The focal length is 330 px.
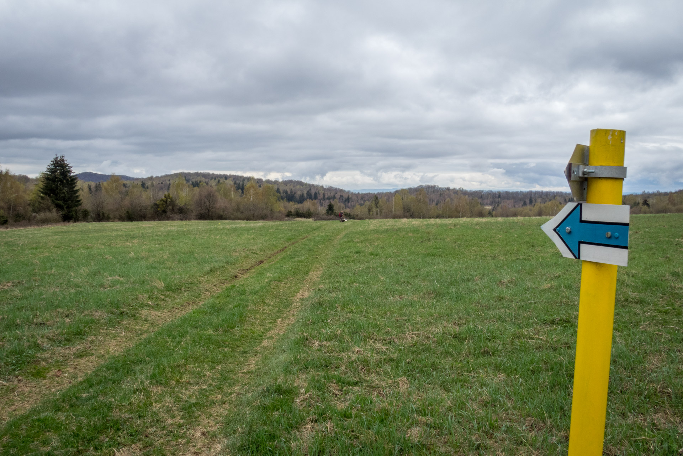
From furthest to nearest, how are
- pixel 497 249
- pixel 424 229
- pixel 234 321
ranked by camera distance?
pixel 424 229 → pixel 497 249 → pixel 234 321

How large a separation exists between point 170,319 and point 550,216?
2994 inches

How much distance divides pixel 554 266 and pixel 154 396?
16528 mm

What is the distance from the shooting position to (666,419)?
4.29 metres

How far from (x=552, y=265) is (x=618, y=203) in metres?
15.3

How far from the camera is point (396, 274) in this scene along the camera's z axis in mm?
15164

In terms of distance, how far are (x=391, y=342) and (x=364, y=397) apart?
2350 millimetres

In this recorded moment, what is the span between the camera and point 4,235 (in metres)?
35.1

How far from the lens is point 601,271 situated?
9.11 ft

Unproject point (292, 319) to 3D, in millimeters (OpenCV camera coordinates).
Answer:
(-1497, 2830, 10203)

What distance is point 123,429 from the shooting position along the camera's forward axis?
5.18 meters

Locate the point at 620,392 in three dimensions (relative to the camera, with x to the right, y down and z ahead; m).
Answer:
(4.19, 2.47, 4.97)

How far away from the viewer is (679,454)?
146 inches

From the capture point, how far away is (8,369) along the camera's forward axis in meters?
7.12

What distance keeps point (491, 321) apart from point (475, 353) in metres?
2.12

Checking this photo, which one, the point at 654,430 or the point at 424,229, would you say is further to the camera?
the point at 424,229

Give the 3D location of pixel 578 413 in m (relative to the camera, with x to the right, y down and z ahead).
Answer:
(2.13, 1.67, 2.97)

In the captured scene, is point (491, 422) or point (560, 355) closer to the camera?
point (491, 422)

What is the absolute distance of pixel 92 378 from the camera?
6.84 metres

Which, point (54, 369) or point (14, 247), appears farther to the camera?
point (14, 247)

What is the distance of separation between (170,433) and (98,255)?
18509mm

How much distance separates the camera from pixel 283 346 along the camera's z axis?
7.95 metres

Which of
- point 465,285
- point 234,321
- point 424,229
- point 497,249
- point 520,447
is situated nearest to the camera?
point 520,447
